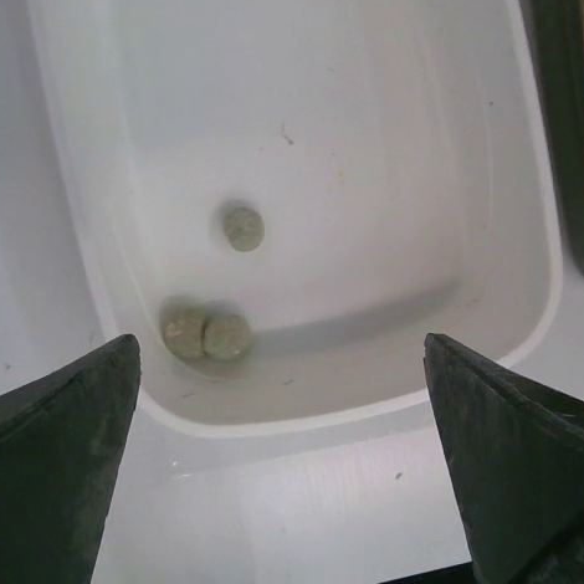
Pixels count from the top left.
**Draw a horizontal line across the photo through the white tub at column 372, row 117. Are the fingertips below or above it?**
In the photo, the fingertips are below the white tub at column 372, row 117.

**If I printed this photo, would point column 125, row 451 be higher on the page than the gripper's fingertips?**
No.

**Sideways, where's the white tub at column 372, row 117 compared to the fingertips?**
The left/right displacement of the white tub relative to the tool tip is 2.6 in to the right.

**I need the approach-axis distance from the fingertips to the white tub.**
The along-axis distance from the fingertips to the white tub works out to 9.6 in.

